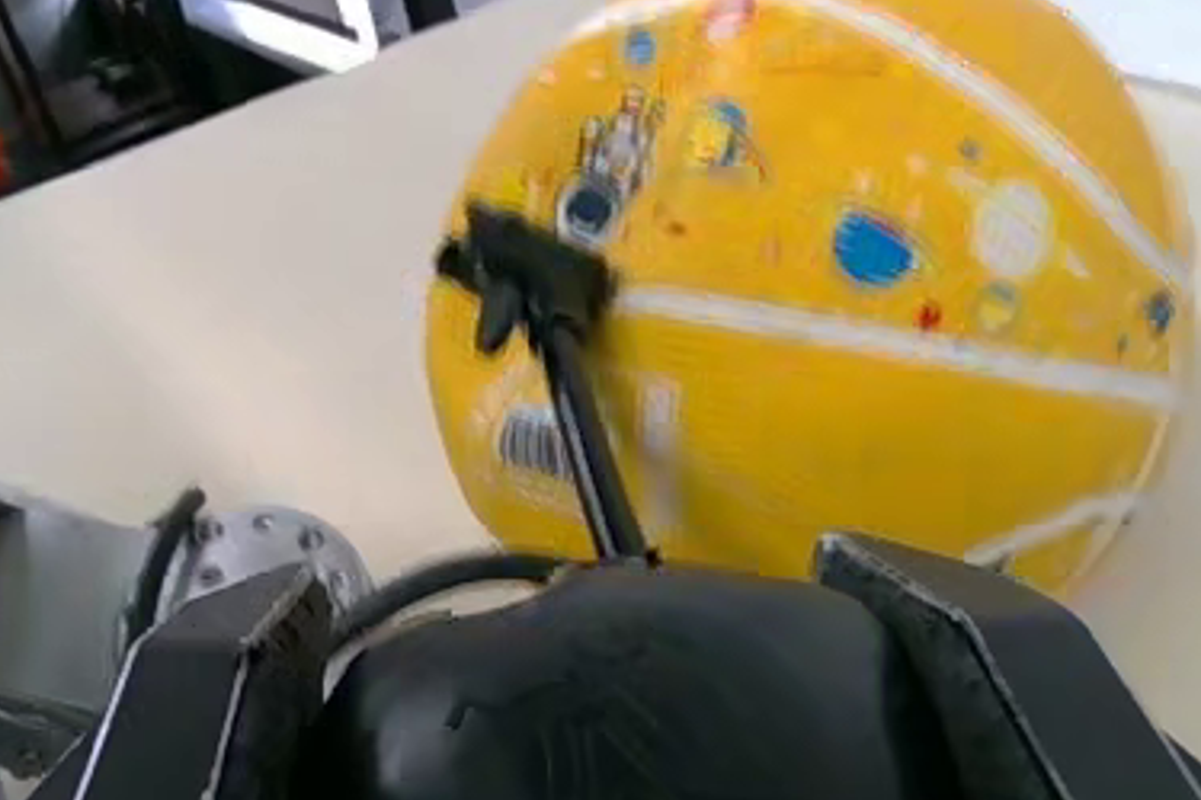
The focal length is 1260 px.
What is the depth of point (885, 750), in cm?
7.3
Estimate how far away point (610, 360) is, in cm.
23.6
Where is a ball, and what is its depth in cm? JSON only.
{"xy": [882, 212], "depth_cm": 22.2}
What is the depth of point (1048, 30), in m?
0.24
